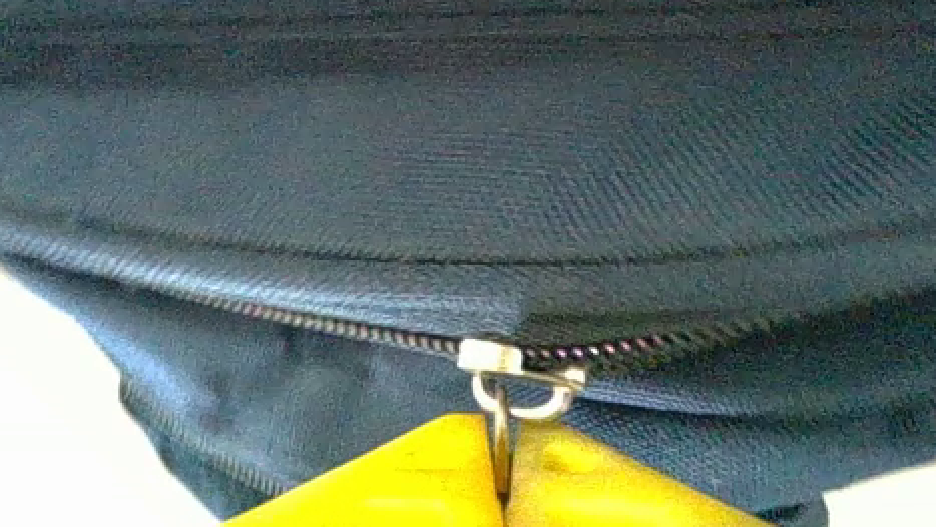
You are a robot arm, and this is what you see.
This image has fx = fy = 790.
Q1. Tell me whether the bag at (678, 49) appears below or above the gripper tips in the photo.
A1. above

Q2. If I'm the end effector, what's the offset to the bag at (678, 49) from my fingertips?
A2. right: 23 millimeters, up: 40 millimeters, forward: 34 millimeters

